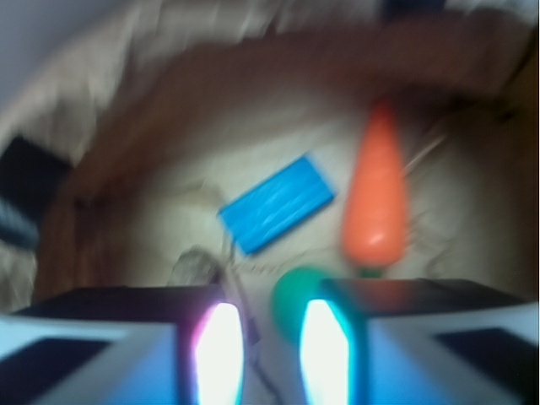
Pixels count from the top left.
[request] Before I go further, how long is the blue block @ x=277, y=203 in millimeters? Number only.
[reply] 60
[request] open gripper how much for the blue block @ x=277, y=203 in millimeters? Number only.
[reply] 31
[request] What depth would a depth sensor at the camera report for the toy carrot @ x=377, y=189 in millimeters? Number only.
[reply] 138
[request] Judging by the image, how wide do you think the toy carrot @ x=377, y=189 is in millimeters? Number only.
[reply] 29
[request] If I drew a straight line from the toy carrot @ x=377, y=189 to the blue block @ x=277, y=203, how long would it be in millimeters? Number only.
[reply] 52
